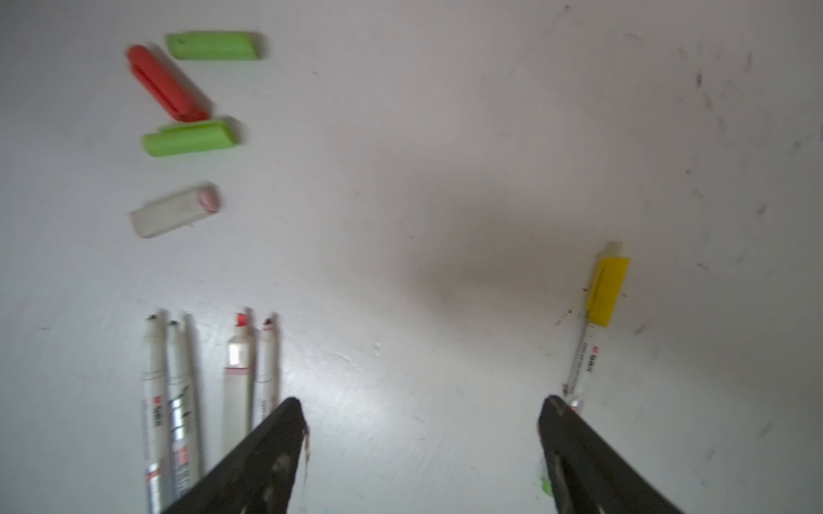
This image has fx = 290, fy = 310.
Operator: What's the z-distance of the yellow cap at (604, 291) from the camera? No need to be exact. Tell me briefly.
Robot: Looks like 0.18 m.
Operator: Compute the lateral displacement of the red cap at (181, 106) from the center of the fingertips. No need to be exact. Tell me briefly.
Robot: Probably 0.12 m to the left.
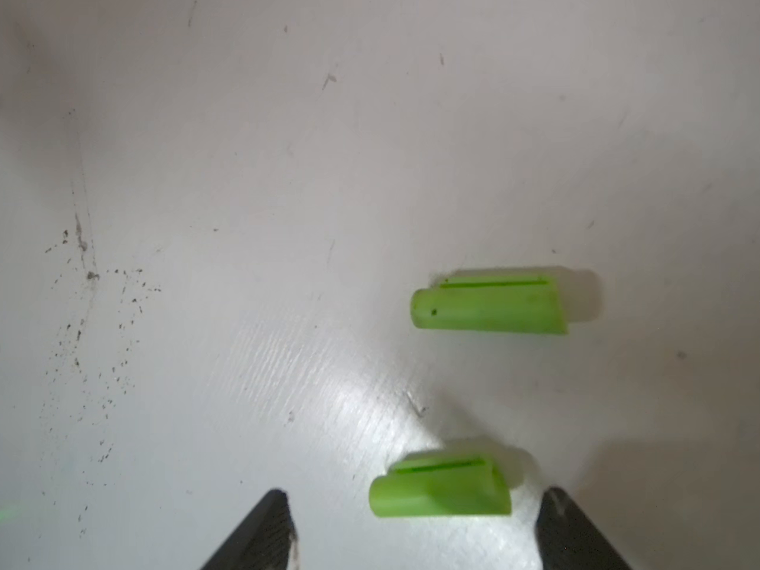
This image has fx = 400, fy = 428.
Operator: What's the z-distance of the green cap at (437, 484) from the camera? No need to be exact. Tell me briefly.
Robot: Looks like 0.11 m.
